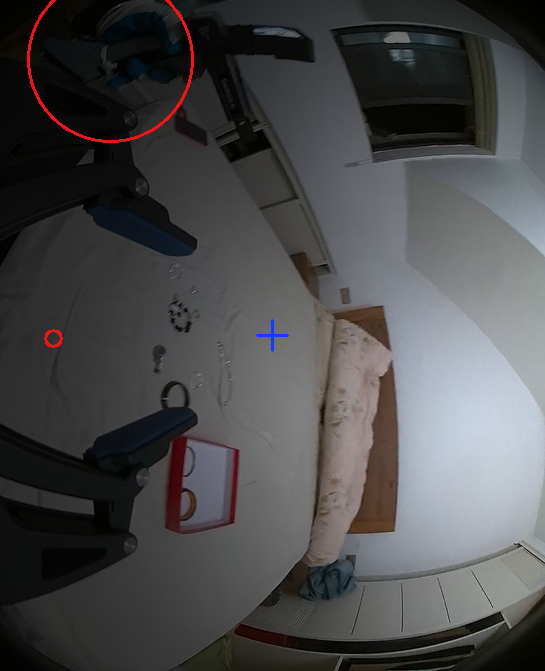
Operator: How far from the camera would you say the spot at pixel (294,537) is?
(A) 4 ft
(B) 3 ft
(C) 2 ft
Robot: B
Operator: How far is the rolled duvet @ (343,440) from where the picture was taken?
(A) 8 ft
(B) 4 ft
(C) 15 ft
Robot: B
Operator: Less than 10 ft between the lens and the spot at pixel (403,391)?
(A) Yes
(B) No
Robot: A
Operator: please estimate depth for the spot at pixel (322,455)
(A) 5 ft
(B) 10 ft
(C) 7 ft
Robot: A
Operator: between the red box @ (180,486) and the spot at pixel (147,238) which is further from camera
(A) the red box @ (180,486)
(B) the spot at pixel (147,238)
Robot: A
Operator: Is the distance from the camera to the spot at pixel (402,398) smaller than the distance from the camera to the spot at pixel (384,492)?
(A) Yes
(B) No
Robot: B
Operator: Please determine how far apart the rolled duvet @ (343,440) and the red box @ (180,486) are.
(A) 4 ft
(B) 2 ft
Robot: A
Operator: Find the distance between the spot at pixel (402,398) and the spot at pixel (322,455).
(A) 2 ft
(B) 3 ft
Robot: B
